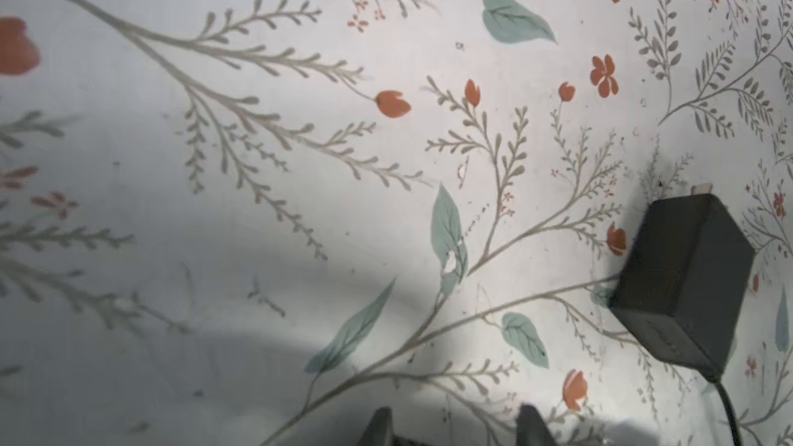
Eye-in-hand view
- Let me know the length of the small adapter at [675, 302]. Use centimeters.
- I'd put the small adapter at [675, 302] at 5.8 cm.
